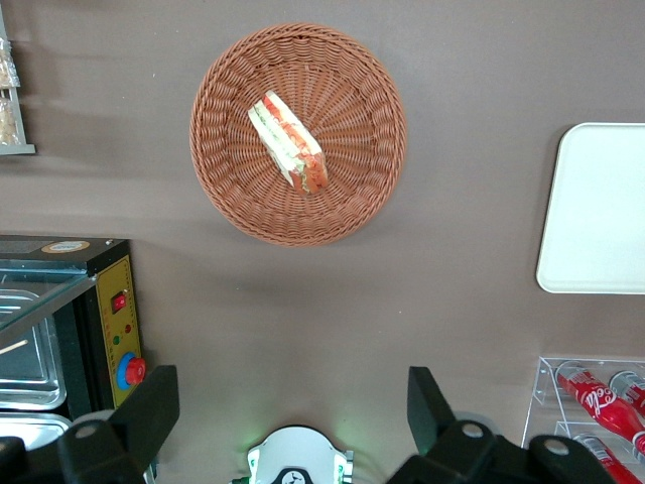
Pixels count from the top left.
Does the spot at (214,458) appear deeper in the image than the spot at (511,290)? Write 1 for yes and 0 for no.
1
How far is the basket @ (232,191) from where the picture was taken?
57.5 cm
The spot at (589,98) closer than 24 cm to the lens? Write 1 for yes and 0 for no.
0
So how far away from us is the spot at (273,425) in this picture?
73.5 cm
How far from the camera would you say the spot at (71,32) is?
54.4 cm
